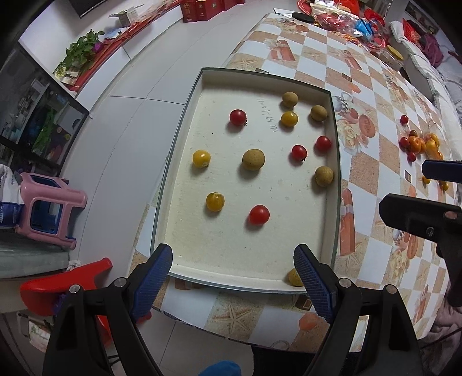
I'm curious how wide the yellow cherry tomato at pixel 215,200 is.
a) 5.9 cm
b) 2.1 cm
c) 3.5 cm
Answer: b) 2.1 cm
